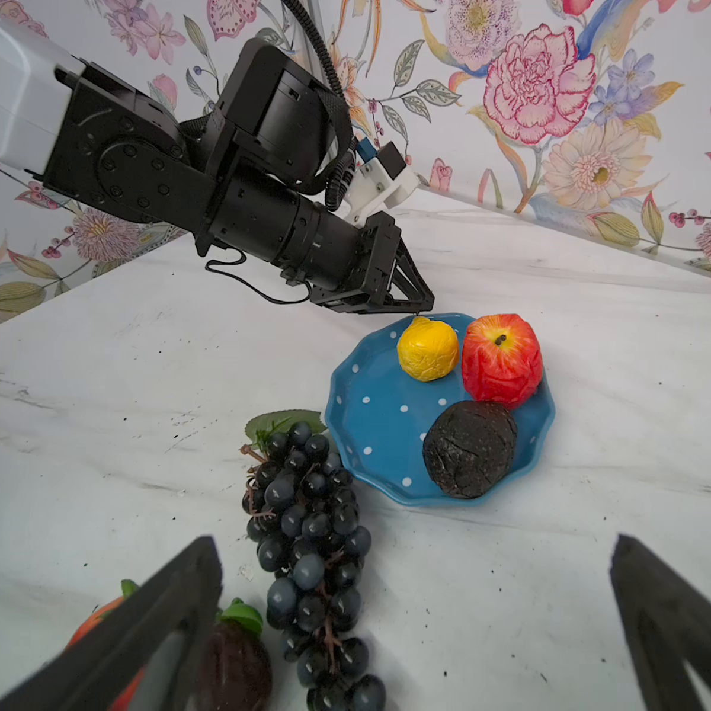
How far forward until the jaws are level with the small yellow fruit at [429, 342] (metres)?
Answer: About 0.255 metres
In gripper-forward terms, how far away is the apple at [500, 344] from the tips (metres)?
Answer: About 0.217 metres
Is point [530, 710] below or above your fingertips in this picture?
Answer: Below
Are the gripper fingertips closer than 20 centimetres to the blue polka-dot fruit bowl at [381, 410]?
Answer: No
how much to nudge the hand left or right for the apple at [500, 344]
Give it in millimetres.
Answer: 65 millimetres to the right
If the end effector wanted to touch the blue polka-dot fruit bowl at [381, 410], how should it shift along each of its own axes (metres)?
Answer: 0.032 metres to the left, 0.126 metres down and 0.234 metres forward
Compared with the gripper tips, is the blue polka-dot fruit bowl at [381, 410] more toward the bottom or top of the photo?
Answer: Top
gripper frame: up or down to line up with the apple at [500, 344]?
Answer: Down
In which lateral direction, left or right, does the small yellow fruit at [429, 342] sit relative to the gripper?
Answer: Right
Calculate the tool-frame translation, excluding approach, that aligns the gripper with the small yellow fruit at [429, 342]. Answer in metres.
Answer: 0.011 metres to the right and 0.071 metres down
